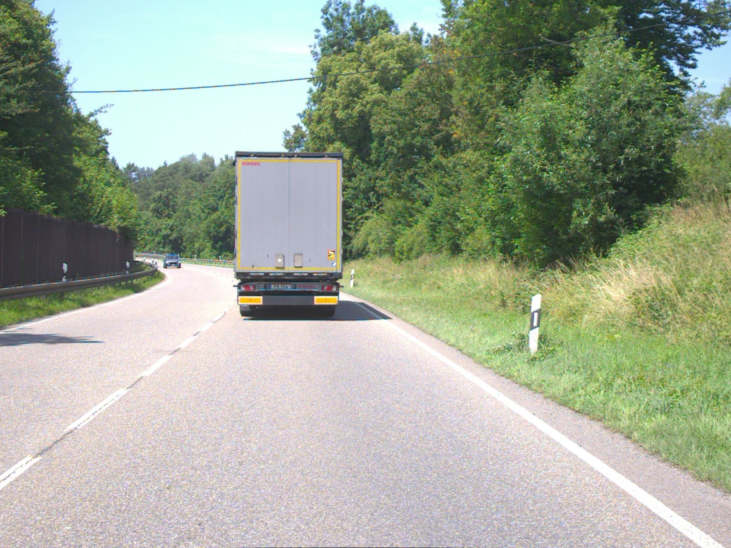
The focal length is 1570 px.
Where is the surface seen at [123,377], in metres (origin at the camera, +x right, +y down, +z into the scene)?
(-2.95, 1.26, 19.06)

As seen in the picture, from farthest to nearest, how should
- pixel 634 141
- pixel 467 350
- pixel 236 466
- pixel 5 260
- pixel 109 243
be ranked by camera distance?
1. pixel 109 243
2. pixel 5 260
3. pixel 634 141
4. pixel 467 350
5. pixel 236 466

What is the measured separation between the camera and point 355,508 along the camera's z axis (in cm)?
936

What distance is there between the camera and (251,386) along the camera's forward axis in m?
17.9

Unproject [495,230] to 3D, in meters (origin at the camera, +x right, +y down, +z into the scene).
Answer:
(5.12, -1.69, 61.72)

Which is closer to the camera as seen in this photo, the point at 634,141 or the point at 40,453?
the point at 40,453

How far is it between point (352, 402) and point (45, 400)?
3.17m

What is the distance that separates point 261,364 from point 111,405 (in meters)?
5.99

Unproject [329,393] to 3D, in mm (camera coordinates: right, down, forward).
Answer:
(-393, 1300, 17064)

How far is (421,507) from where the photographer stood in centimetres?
940

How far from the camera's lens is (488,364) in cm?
2201

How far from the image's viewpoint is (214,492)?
993 cm

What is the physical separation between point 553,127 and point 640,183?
11.4 feet

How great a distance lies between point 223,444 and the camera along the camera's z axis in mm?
12518

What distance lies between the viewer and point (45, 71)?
62876mm

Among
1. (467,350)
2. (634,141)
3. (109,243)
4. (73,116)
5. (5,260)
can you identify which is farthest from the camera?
(109,243)

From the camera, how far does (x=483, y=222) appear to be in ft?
217

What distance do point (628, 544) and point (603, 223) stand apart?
35.2 m

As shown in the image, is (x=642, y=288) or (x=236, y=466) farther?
(x=642, y=288)

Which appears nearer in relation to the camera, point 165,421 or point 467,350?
point 165,421

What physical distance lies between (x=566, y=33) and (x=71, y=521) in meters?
43.4

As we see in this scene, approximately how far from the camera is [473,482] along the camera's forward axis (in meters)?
10.4

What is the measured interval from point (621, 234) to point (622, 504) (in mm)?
33840
